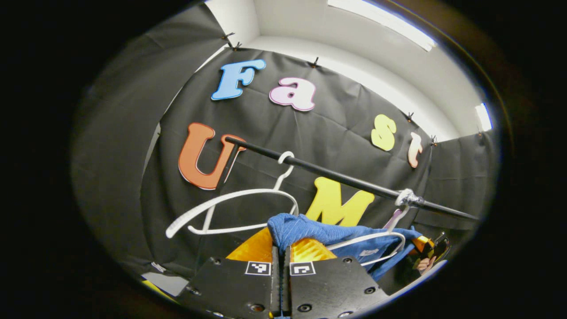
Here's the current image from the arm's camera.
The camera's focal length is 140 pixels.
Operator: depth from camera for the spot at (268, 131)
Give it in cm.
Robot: Somewhere near 56.4 centimetres.
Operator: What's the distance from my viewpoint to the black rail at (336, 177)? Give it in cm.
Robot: Roughly 20.8 centimetres from the viewpoint.
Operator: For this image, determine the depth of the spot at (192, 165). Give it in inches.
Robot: I'd say 19.8 inches.
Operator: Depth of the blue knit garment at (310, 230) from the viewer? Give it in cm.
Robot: Maybe 11.5 centimetres.
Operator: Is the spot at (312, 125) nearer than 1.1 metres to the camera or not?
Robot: Yes.
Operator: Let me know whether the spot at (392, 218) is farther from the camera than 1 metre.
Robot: No.
